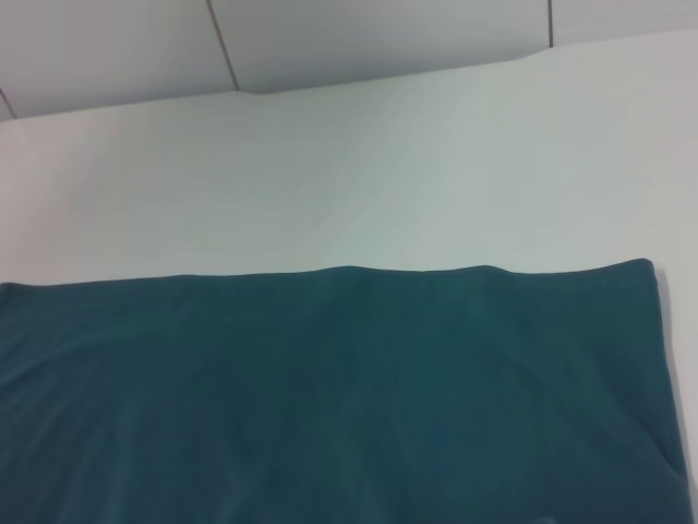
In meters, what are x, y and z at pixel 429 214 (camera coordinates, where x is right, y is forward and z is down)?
(0.060, 0.541, -0.041)

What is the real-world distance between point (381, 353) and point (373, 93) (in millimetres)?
436

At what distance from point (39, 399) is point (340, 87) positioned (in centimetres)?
50.8

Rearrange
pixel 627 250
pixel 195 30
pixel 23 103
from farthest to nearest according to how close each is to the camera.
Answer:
pixel 23 103 → pixel 195 30 → pixel 627 250

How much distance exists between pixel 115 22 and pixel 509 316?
0.687 meters

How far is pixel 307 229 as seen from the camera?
564 mm

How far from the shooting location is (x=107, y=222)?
65.4 cm

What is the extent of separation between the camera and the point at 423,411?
380 millimetres

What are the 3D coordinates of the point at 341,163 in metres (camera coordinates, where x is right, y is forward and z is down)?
(-0.014, 0.647, -0.100)

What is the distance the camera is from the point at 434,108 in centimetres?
70.2

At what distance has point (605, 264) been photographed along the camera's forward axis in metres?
0.445

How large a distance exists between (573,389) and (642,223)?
16.3cm

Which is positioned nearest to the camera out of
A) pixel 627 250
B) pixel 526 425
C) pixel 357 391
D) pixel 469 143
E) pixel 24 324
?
pixel 526 425

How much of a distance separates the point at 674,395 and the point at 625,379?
2.5 centimetres

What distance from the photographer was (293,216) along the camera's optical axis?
0.586 metres

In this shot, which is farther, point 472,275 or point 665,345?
point 472,275

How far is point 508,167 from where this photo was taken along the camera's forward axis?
1.880 ft

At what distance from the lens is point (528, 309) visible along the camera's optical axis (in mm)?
427

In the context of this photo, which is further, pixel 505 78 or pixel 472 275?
pixel 505 78

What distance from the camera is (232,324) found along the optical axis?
18.90 inches

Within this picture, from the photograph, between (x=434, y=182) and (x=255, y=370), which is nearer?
(x=255, y=370)

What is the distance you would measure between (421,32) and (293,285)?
0.419 meters

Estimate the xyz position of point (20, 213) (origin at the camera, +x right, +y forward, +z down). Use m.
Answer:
(-0.359, 0.714, -0.055)
